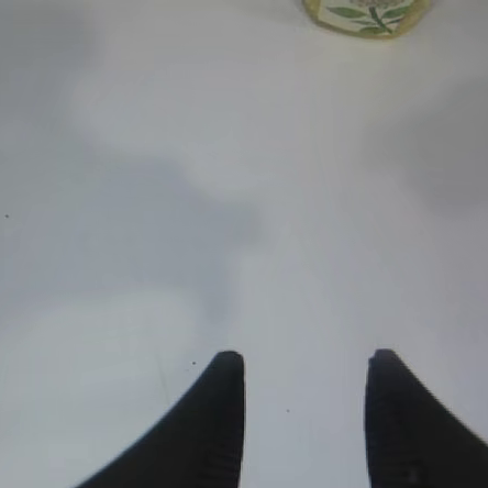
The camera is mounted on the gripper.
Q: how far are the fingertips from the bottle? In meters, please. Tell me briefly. The distance separating the bottle from the fingertips is 0.192 meters.
